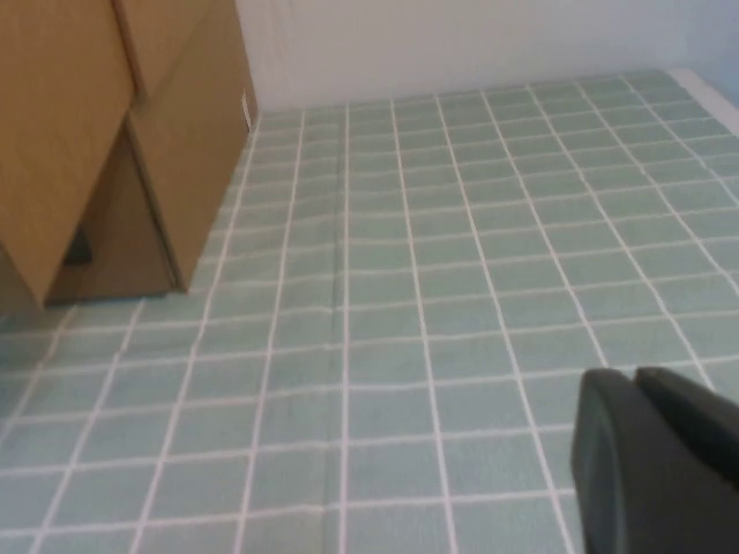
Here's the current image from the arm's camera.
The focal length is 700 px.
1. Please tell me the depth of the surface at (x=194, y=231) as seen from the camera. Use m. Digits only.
0.52
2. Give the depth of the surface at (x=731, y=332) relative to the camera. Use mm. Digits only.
397
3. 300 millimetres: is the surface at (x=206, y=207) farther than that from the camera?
Yes.
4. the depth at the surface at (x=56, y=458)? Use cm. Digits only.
37
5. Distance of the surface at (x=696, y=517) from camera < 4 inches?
Yes.
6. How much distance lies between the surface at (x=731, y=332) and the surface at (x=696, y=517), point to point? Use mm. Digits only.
371
